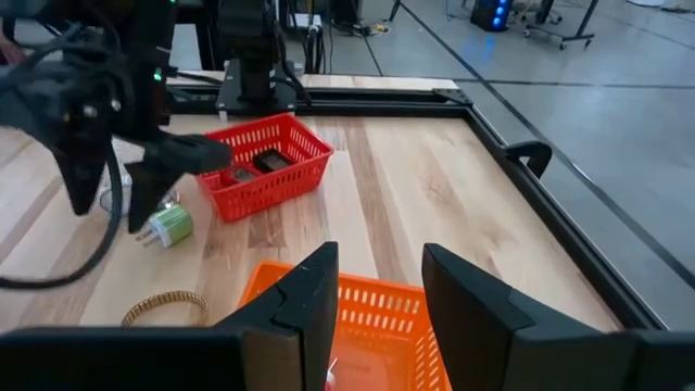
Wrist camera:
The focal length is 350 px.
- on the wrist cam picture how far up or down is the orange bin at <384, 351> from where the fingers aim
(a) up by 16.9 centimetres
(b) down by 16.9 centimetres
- b
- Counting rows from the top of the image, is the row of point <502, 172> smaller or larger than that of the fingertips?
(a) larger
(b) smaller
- b
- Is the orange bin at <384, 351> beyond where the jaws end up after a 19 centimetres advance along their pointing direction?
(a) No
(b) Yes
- a
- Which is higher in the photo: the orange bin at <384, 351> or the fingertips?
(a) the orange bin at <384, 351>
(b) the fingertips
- b
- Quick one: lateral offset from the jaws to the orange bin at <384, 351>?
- Right by 2.0 centimetres.
